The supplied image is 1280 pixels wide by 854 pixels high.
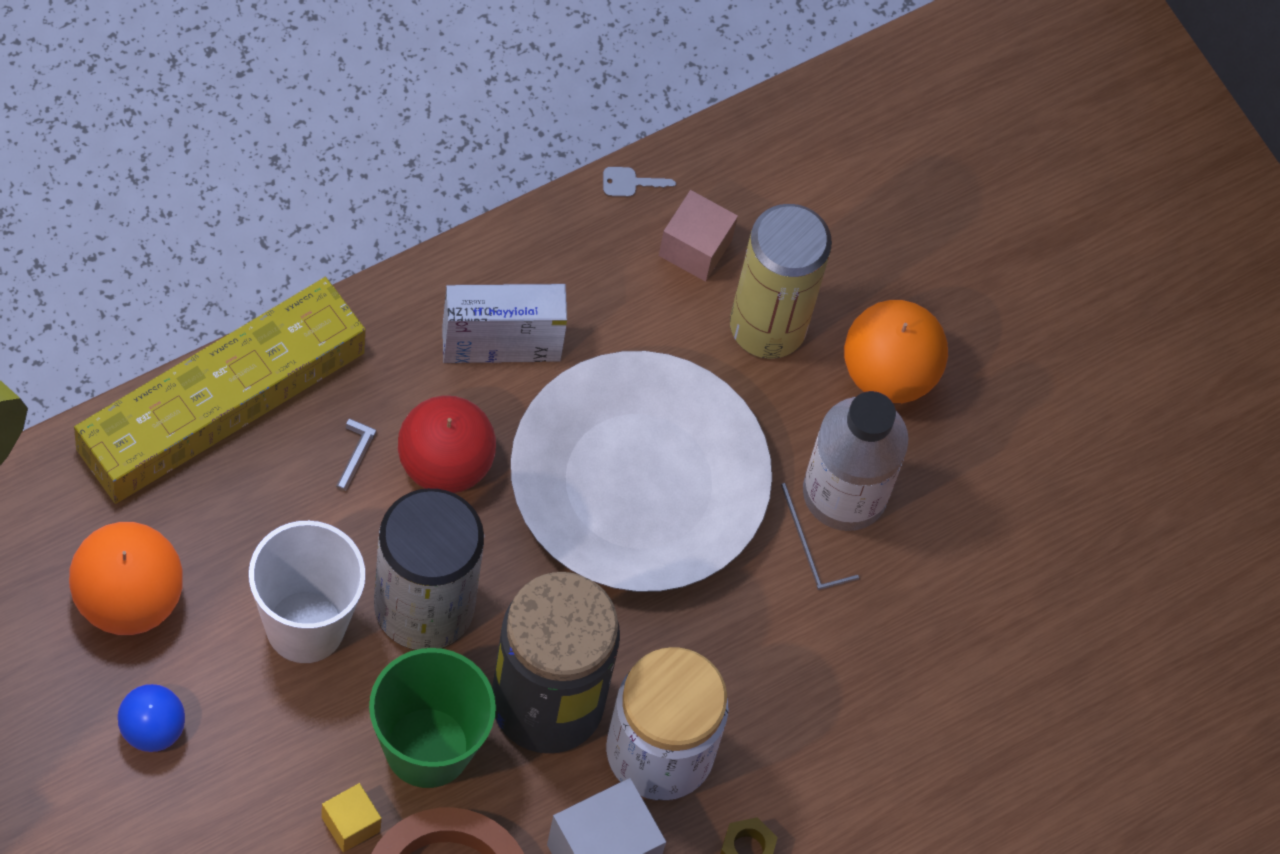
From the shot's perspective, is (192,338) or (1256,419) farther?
(192,338)

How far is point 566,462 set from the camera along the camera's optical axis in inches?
105.47

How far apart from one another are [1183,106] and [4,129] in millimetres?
1137

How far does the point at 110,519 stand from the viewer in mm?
2638

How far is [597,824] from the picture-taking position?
2520mm

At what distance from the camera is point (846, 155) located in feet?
9.180

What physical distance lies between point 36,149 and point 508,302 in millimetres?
948

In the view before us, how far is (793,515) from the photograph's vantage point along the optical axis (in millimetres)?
2680

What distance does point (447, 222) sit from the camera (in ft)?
11.446

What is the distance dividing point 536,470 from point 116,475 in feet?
0.906

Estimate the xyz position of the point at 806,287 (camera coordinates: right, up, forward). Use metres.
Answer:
(0.109, 0.091, 2.631)

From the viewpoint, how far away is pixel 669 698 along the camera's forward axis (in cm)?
250.9

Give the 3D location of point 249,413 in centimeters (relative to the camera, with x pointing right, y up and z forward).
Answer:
(-25.8, 0.9, 266.0)

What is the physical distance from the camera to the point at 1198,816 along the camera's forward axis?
2621 millimetres

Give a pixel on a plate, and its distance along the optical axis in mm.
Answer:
[641,471], 2682 mm

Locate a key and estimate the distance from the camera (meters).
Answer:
(628, 182), 2.771 meters

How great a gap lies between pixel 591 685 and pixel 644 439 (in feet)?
0.821

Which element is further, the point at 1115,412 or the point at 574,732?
the point at 1115,412

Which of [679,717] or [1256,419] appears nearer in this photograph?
[679,717]
